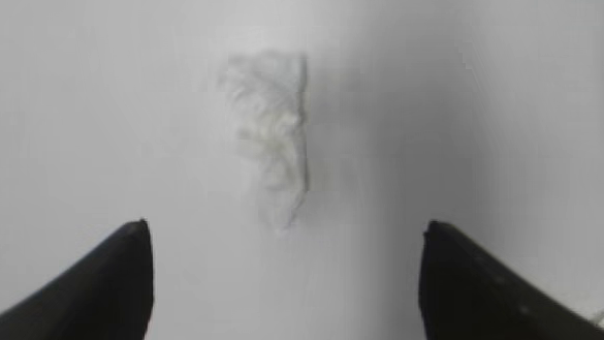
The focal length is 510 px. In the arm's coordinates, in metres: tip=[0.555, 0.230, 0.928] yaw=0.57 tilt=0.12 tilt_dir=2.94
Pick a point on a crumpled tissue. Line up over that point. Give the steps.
Crumpled tissue: pixel (268, 134)
Going straight down, the gripper lands at: (304, 110)
Offset right in the image ~ -0.019 m
Offset up in the image ~ -0.013 m
Image right, in the arm's axes = (cos(yaw), sin(yaw)) = (cos(0.57), sin(0.57)) = (0.842, 0.540)
Image up, in the arm's axes = (-sin(yaw), cos(yaw)) = (-0.540, 0.842)
Move = offset right * image right + offset up * image up = -0.019 * (0.842, 0.540) + (-0.013) * (-0.540, 0.842) = (-0.009, -0.021) m
New position = tip + move = (0.555, 0.230) + (-0.009, -0.021) = (0.546, 0.209) m
Length of the move = sqrt((-0.009)**2 + (-0.021)**2) = 0.023 m
Already lined up (within 0.02 m)? 0.023 >= 0.02, so no
